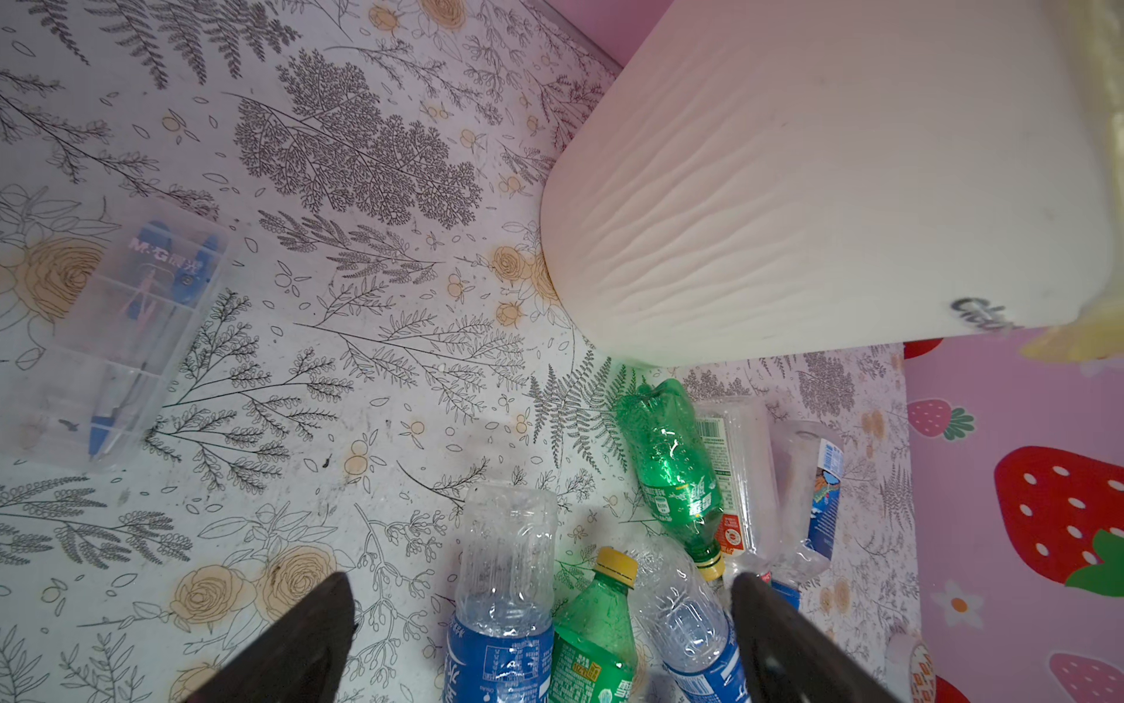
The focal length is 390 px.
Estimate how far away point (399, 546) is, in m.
0.253
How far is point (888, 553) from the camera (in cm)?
58.5
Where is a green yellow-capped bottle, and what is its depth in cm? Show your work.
Pixel: (669, 455)
Opposite edges: (644, 494), (713, 469)
Span in the image = sqrt((713 - 644)^2 + (494 - 469)^2) = 73 px
Actual span ≈ 5.9 cm
Distance = focal length * actual span / span in the image = 390 * 5.9 / 73 = 31.5 cm
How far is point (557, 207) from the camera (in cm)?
31.5
